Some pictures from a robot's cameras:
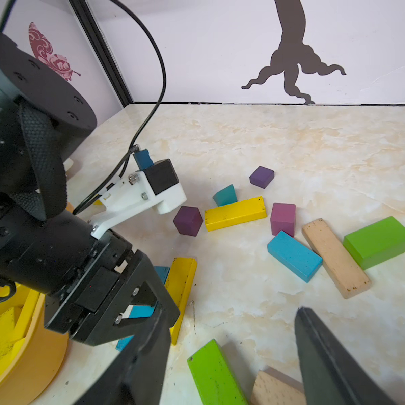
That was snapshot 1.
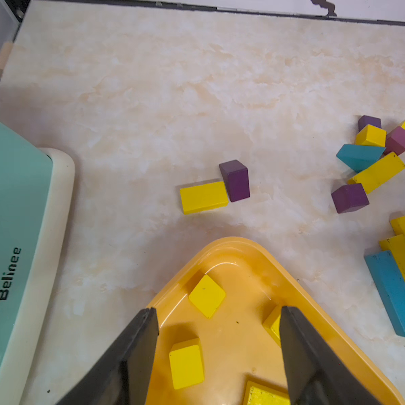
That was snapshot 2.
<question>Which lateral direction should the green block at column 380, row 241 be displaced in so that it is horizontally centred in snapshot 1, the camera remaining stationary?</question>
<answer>left</answer>
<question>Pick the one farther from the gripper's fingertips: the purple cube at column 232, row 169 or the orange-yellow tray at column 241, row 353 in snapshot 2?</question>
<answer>the purple cube</answer>
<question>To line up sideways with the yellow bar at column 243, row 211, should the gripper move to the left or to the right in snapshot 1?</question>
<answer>right</answer>
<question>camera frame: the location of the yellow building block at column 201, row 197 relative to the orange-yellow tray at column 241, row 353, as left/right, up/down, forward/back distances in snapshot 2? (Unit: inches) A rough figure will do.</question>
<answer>2 inches to the left / 6 inches up / 2 inches forward</answer>
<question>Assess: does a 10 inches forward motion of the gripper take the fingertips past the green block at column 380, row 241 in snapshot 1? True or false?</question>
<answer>true</answer>
